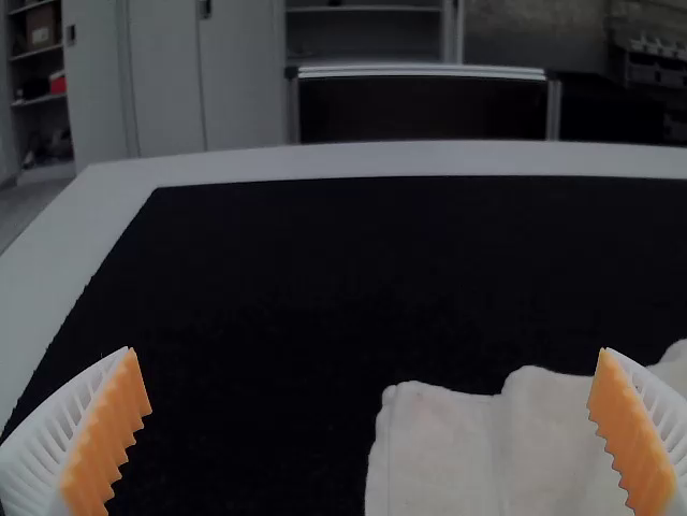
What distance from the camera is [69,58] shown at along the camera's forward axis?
272.4 centimetres

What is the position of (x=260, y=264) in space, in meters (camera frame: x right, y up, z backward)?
(-0.121, 0.004, -0.618)

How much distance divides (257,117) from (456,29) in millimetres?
1283

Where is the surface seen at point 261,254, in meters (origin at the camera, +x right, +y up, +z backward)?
(-0.124, 0.016, -0.640)

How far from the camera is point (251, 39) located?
3.14 metres

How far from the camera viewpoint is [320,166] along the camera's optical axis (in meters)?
0.95

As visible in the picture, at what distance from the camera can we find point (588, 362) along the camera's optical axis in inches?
17.91

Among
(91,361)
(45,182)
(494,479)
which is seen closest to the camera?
(494,479)

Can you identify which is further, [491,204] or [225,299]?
[491,204]

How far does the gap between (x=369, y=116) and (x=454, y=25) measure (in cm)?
180.4

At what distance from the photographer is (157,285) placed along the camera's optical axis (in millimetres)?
578

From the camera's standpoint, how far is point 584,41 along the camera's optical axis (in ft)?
12.17

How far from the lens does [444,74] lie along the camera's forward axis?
1577 mm

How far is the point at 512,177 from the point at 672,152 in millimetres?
508

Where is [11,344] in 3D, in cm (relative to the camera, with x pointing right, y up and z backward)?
(-35.6, -7.4, -46.9)

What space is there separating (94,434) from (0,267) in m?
0.68

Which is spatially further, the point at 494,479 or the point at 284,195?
the point at 284,195

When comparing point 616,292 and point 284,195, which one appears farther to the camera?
point 284,195

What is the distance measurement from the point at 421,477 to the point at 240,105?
3.29 m

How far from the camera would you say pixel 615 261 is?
62.2 centimetres

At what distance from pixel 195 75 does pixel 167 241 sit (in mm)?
2915

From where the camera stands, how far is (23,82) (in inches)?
129.72

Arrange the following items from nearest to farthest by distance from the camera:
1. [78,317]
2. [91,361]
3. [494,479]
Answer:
[494,479], [91,361], [78,317]
